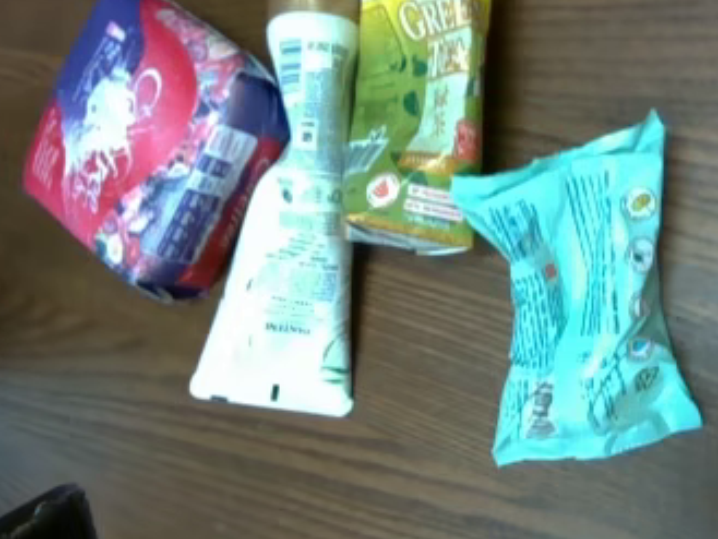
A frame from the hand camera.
### If this image were shown on a transparent display and viewed from its back, is the cream tube to the right or left of the packet @ (x=566, y=214)?
right

### Turn this photo 90° to the right: does the cream tube end up below or above the packet @ (x=566, y=214)?
above

### If you crop this photo a little at a time from the top edge, which of the packet @ (x=566, y=214) or the cream tube gets cut off first?
the packet

